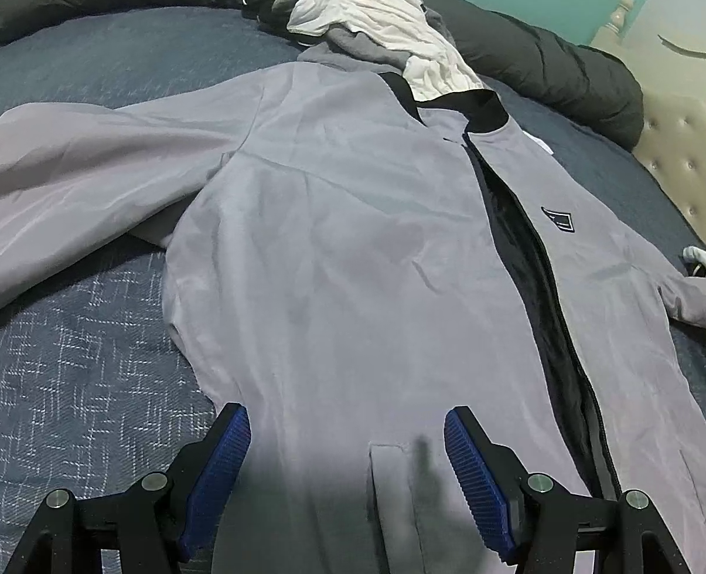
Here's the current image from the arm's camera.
- the black collar near (487,111) z-depth: 401 mm
- pixel (272,559) z-depth: 101 mm
- pixel (278,413) z-depth: 131 mm
- pixel (588,412) z-depth: 187 mm
